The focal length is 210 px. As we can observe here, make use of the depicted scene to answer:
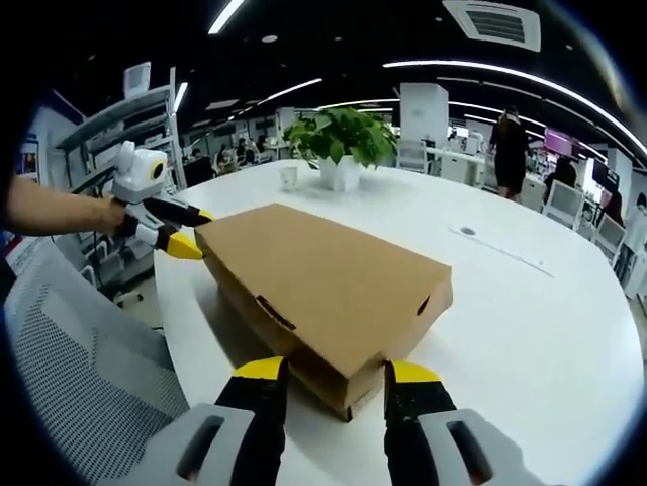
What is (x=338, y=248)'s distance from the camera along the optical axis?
18.7 centimetres

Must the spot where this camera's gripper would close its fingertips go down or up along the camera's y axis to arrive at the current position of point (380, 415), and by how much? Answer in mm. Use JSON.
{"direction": "down", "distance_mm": 88}

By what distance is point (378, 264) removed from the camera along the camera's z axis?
16.6cm

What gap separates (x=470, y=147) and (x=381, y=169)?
480.8cm

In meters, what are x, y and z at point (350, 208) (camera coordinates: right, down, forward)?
(0.050, -0.141, 0.577)

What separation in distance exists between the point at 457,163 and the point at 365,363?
3243 millimetres

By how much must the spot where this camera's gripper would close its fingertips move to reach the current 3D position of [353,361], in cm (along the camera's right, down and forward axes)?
(-0.1, -0.5, -3.1)

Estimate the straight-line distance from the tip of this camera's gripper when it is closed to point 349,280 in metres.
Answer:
0.05

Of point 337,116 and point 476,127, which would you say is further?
point 476,127

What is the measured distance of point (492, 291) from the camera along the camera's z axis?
272 millimetres

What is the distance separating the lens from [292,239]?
0.668 ft

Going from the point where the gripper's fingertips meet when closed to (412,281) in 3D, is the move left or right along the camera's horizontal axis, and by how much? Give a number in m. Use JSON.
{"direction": "right", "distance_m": 0.047}

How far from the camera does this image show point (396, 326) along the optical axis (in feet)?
0.38

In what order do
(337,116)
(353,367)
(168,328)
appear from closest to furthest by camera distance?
1. (353,367)
2. (168,328)
3. (337,116)

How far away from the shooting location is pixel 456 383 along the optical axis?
0.551ft

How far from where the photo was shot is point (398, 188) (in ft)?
2.44

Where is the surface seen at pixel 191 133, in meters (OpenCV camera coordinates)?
(-4.250, -3.816, 4.578)

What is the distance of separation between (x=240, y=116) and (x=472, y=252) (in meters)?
7.14

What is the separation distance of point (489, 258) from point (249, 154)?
6396 millimetres

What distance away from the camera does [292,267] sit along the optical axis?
0.16 meters

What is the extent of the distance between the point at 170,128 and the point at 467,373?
93.23 inches

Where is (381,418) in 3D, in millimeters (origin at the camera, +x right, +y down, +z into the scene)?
(45, 145, 152)

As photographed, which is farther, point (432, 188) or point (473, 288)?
point (432, 188)

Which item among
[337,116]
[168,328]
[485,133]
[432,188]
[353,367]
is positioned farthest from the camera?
[485,133]

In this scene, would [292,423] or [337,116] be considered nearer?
[292,423]

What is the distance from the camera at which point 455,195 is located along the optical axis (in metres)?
0.69

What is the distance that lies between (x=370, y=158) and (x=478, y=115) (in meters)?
6.79
